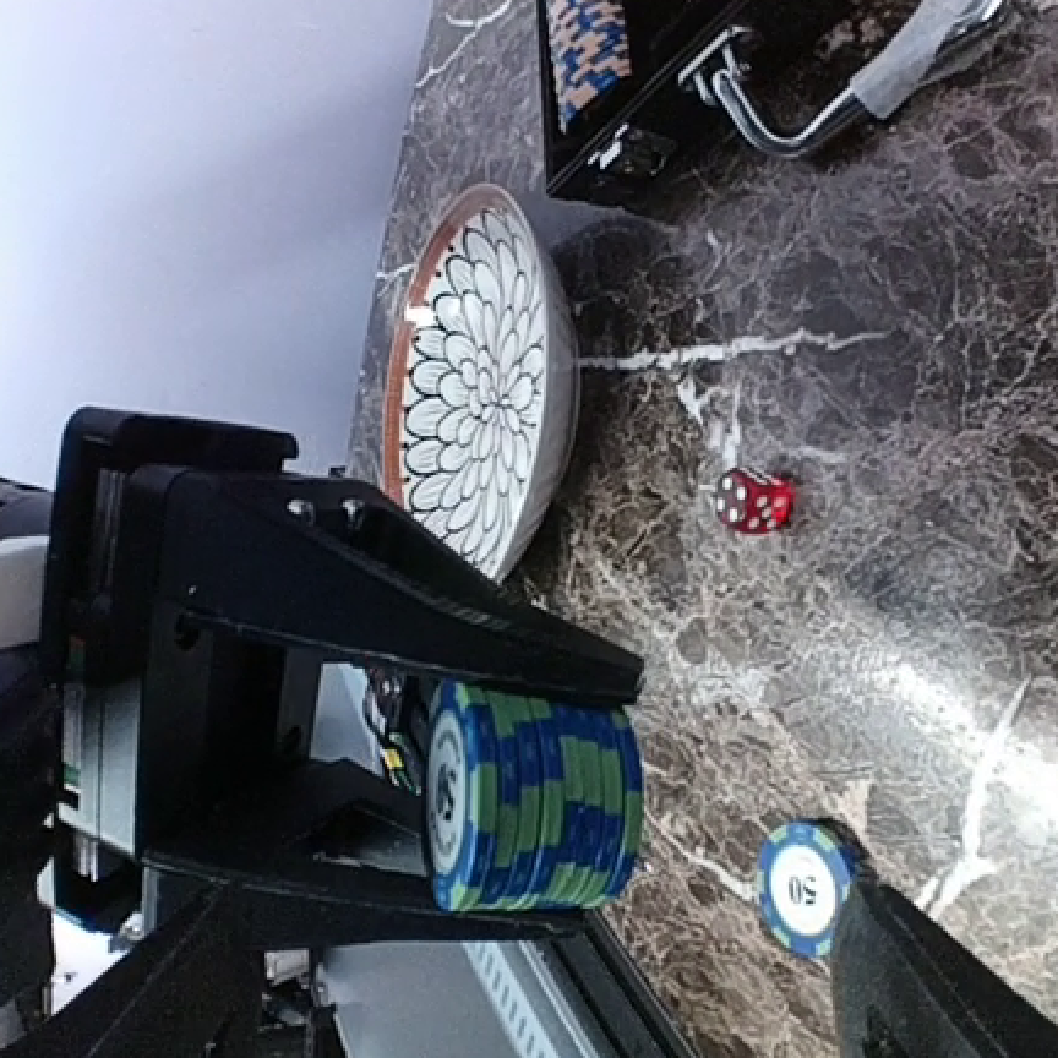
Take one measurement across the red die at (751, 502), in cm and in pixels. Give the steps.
True size ≈ 2.2 cm
Edge pixels: (719, 494), (790, 513)
Apparent size = √((790 − 719)² + (513 − 494)²) = 73 px
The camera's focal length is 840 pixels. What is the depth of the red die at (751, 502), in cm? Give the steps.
Distance from the camera = focal length × true size ÷ apparent size = 840 × 2.2 ÷ 73 = 25.3 cm
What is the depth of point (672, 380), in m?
0.294
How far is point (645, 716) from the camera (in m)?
0.298
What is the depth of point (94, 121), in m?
0.558
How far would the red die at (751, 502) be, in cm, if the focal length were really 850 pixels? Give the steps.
Distance from the camera = focal length × true size ÷ apparent size = 850 × 2.2 ÷ 73 = 25.6 cm
